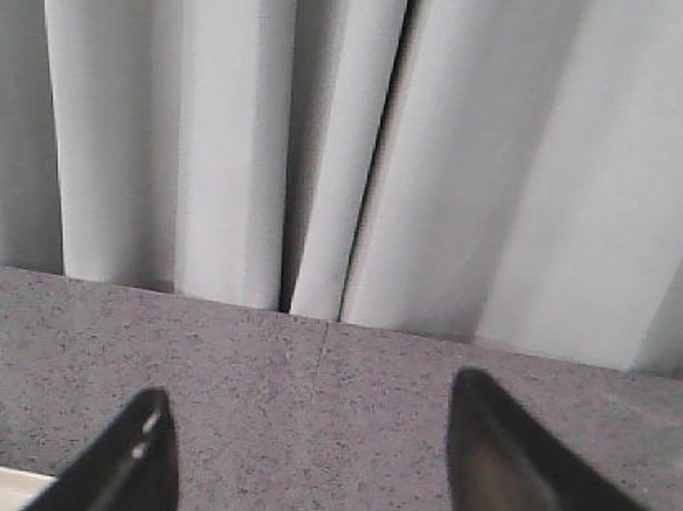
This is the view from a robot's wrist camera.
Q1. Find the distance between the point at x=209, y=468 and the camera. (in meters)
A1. 0.546 m

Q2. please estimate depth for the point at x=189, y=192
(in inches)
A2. 25.2 in

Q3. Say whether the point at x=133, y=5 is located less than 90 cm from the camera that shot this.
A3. yes

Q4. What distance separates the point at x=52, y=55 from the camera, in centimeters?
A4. 55.8 cm

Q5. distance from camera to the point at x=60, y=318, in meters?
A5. 0.645 m

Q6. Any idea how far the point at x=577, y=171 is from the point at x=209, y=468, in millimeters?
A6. 338 mm

